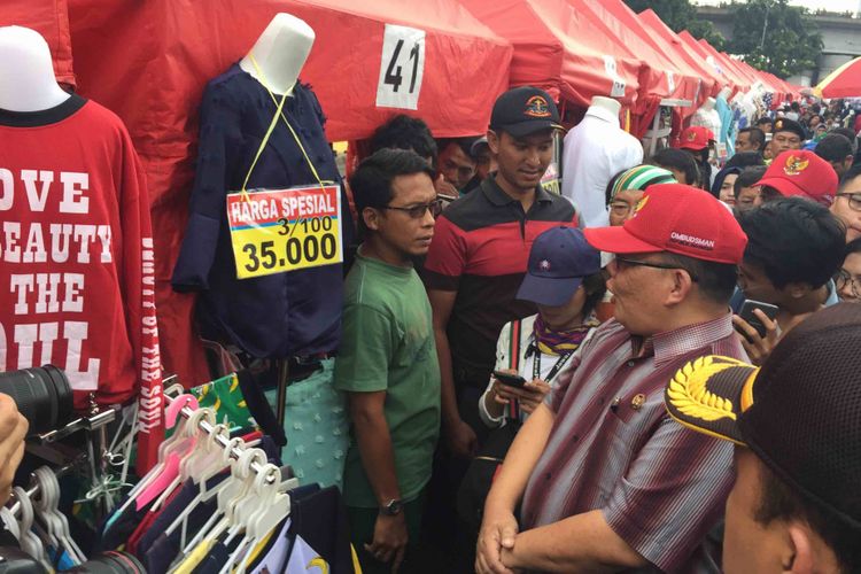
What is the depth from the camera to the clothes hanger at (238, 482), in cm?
136.1
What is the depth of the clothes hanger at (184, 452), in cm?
147.9
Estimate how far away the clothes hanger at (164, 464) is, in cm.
146.6
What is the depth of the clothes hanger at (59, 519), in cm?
132.4
